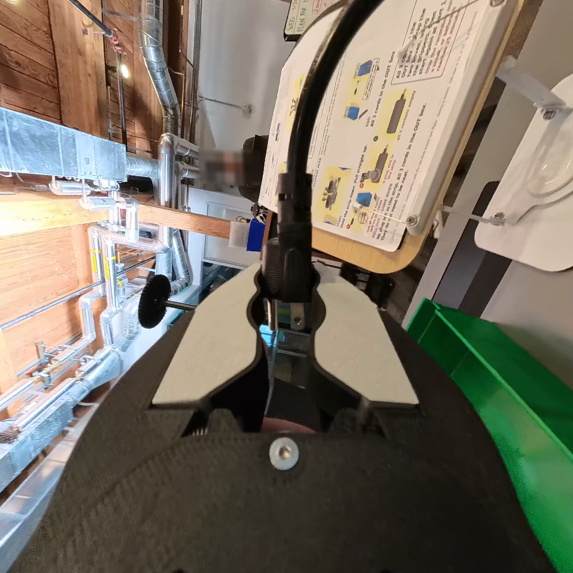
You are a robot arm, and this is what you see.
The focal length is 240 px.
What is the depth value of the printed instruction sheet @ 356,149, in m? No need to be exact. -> Roughly 0.33 m from the viewpoint.
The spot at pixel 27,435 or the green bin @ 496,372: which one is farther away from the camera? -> The more distant is the spot at pixel 27,435.
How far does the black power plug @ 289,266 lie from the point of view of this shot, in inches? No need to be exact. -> About 4 in from the camera.
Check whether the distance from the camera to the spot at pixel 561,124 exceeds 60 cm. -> No.
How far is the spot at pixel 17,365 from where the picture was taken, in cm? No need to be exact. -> It's about 243 cm away.
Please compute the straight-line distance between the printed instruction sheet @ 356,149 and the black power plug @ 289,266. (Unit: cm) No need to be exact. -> I'd say 31 cm.
